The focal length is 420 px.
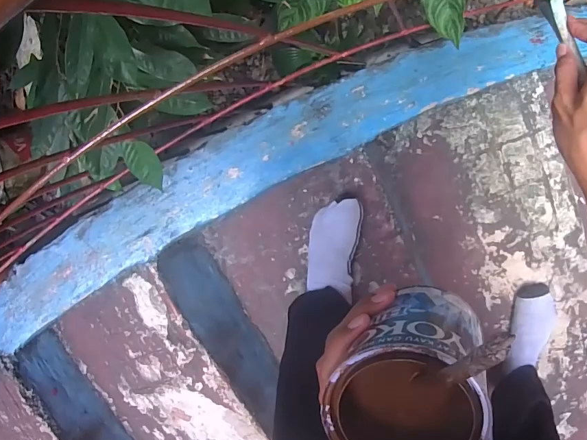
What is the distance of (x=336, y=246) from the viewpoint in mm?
737

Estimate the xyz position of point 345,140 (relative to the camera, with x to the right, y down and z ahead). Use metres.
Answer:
(0.088, -0.140, 0.735)

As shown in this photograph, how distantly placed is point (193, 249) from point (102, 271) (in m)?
0.195

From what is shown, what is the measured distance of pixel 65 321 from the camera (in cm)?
83.5

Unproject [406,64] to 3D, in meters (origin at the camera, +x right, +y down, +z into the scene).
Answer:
(0.197, -0.296, 0.735)

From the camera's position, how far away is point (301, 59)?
2.498 ft

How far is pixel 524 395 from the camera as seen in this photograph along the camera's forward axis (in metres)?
0.695

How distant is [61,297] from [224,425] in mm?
418

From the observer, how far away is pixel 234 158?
730 millimetres

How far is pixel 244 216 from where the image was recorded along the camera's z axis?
85.0 centimetres

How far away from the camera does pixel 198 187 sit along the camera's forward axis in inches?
28.83

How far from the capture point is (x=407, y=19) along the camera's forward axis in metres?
0.902

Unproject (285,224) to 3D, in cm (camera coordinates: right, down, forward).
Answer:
(-1.6, 0.9, 83.8)

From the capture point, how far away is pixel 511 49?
744 millimetres
